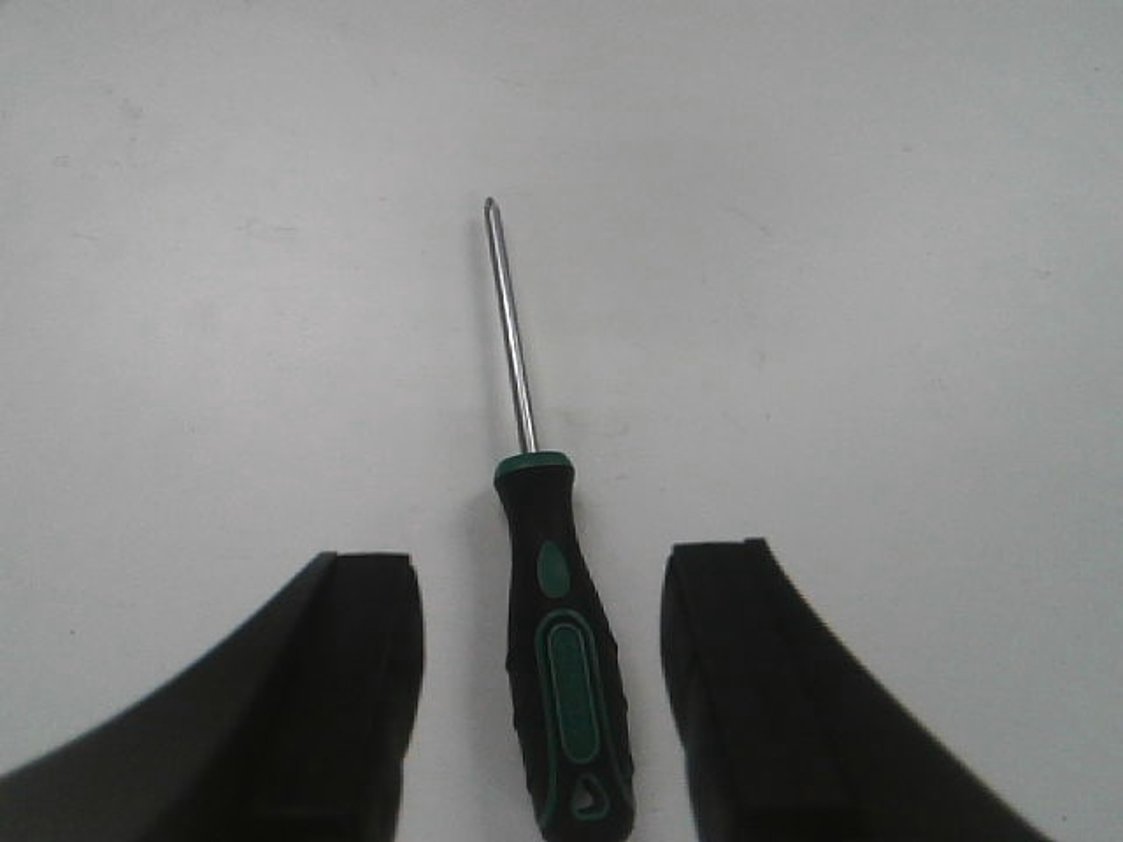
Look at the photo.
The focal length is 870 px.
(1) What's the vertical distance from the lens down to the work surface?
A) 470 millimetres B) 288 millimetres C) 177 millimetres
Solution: B
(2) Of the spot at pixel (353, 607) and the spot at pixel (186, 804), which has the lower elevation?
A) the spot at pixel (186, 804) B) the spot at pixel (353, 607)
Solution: B
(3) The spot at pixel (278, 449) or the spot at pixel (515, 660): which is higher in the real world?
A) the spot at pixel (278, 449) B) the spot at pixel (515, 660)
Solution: B
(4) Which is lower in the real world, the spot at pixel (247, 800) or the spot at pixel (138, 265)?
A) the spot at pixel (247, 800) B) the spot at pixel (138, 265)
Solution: B
